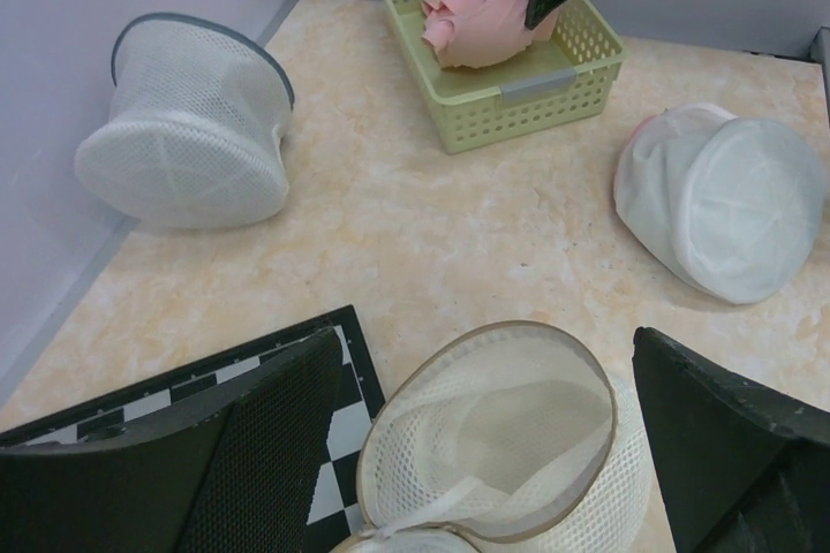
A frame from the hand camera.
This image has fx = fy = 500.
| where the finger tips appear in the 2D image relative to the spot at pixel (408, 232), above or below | below |
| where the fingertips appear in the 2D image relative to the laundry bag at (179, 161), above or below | below |
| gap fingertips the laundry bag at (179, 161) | 37 cm |
